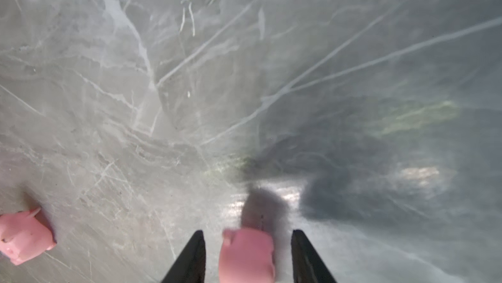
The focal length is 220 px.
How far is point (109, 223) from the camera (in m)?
0.166
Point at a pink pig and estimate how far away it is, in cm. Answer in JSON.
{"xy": [18, 234], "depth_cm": 17.8}
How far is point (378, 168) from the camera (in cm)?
8.9
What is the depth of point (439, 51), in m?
0.073
